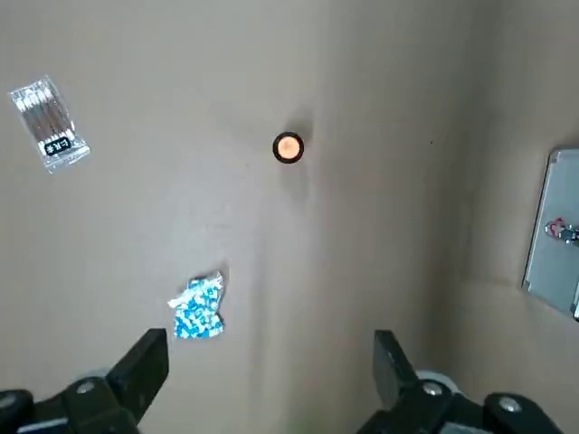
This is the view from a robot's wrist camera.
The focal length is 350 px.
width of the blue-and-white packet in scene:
3.5 inches.
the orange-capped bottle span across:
1.7 inches.
